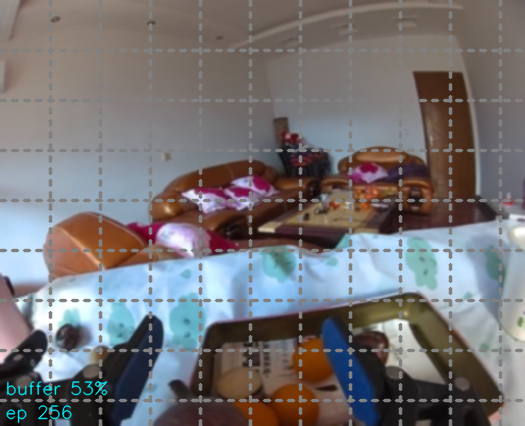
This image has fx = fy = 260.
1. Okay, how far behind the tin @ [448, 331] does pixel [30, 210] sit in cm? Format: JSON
{"answer_cm": 138}
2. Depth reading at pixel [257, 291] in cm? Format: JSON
{"answer_cm": 27}
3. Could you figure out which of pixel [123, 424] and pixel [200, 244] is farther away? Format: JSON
{"answer": "pixel [200, 244]"}
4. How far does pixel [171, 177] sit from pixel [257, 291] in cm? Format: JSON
{"answer_cm": 280}
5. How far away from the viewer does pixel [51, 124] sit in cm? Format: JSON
{"answer_cm": 167}
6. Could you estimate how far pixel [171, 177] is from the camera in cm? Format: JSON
{"answer_cm": 283}
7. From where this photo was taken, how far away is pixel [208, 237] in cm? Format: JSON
{"answer_cm": 145}
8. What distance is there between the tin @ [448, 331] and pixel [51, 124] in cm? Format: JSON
{"answer_cm": 272}
